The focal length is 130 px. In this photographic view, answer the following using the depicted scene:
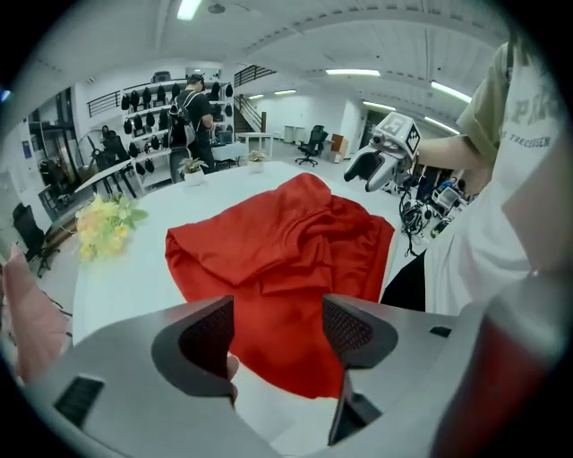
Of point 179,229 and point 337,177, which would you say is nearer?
point 179,229

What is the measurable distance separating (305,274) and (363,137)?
8.096 meters

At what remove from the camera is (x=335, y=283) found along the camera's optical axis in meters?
0.177

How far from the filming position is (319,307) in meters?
0.152

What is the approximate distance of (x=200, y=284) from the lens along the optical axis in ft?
0.515

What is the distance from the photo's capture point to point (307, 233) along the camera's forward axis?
0.232 meters

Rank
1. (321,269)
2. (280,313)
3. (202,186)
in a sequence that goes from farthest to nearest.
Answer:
1. (202,186)
2. (321,269)
3. (280,313)

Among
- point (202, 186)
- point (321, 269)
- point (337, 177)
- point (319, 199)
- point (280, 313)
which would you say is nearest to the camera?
point (280, 313)

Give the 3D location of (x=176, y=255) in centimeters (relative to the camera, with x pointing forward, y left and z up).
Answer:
(18.0, 17.1, -4.2)

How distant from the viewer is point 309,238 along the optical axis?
0.750 feet

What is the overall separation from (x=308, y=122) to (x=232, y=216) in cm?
626.9

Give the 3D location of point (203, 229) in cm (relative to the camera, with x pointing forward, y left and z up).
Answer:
(21.4, 13.9, -0.1)

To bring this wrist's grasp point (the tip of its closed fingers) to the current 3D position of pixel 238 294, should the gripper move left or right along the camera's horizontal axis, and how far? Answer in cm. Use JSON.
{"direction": "left", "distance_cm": 6.4}

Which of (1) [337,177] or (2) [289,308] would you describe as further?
(1) [337,177]

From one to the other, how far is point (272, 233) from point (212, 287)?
0.406 feet

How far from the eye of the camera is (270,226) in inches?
9.40

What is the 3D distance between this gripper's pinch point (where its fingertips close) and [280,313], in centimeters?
5.7

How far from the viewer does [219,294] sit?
0.494 feet

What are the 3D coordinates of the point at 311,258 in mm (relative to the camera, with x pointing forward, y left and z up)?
(190, -39, -42)

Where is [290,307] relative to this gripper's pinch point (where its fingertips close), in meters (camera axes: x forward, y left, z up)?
(0.039, 0.000, -0.041)

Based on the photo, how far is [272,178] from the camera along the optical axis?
0.467 m

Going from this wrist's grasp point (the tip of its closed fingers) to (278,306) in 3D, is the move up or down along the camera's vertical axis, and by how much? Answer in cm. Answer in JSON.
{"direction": "down", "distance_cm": 3.9}

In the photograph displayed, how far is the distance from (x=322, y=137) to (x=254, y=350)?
167.11 inches

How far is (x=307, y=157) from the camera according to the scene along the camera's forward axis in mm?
3688

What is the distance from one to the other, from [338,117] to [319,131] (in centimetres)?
211.8

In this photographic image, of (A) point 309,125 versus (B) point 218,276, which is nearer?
(B) point 218,276

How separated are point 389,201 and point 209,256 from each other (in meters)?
3.519
